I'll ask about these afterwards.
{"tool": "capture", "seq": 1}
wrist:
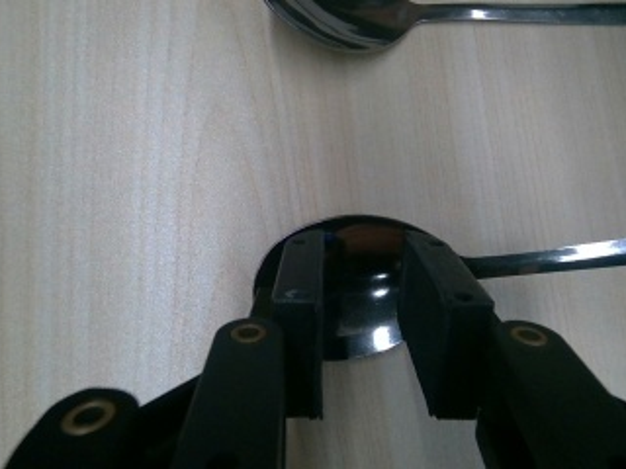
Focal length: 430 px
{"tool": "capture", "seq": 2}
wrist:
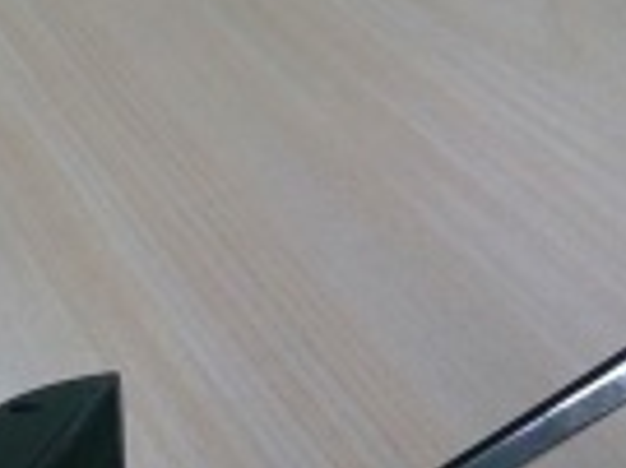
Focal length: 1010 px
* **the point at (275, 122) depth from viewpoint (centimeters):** 20.1
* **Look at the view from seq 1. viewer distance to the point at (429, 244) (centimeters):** 8.9
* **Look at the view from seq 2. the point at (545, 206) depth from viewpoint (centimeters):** 18.0
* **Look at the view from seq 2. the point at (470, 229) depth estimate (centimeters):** 17.9
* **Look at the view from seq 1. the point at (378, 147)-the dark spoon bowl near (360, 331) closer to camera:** dark spoon bowl near (360, 331)
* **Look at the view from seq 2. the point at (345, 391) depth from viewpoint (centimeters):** 16.3
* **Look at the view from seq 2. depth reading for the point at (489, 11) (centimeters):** 21.1
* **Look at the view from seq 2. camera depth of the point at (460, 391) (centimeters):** 16.0
